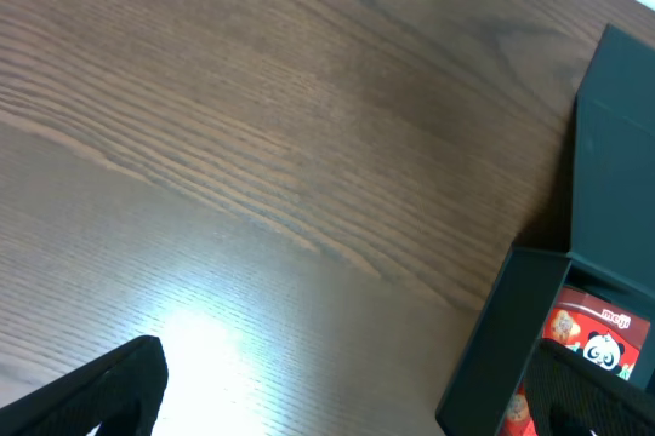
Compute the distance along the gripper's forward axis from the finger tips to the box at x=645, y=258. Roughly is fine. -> 21 cm ahead.
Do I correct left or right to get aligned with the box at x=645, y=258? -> Right, that's it.
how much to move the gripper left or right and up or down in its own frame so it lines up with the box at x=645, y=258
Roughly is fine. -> Move the gripper 25 cm to the right and 10 cm down.
